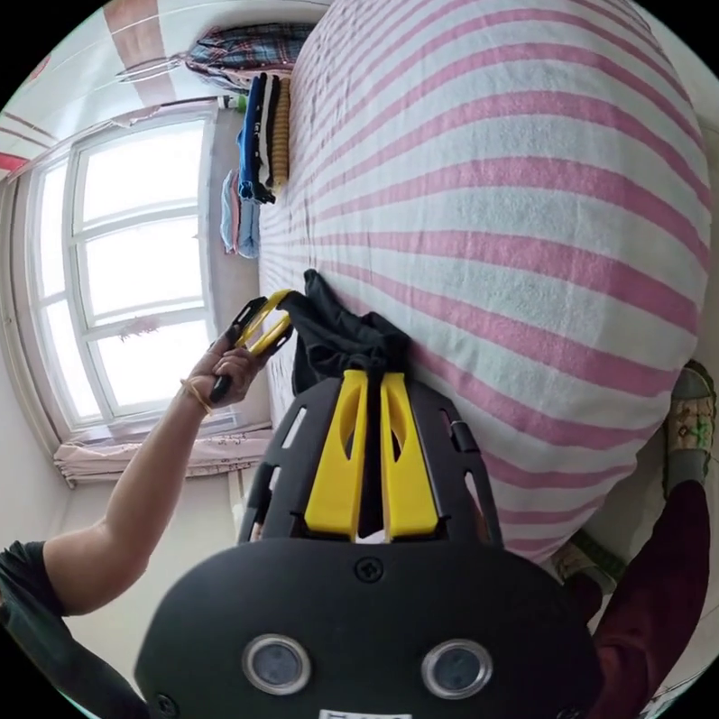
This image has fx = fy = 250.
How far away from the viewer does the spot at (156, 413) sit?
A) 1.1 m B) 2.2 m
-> B) 2.2 m
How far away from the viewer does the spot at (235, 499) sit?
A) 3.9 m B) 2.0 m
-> B) 2.0 m
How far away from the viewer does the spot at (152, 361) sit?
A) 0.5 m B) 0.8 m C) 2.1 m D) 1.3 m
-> C) 2.1 m
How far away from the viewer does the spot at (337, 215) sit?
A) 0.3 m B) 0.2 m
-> A) 0.3 m
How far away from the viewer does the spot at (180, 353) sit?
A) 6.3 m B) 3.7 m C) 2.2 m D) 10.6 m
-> C) 2.2 m
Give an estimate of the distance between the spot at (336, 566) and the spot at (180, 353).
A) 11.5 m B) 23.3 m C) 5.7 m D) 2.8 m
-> D) 2.8 m
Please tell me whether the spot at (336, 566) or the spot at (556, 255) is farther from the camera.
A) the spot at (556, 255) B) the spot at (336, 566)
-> A) the spot at (556, 255)
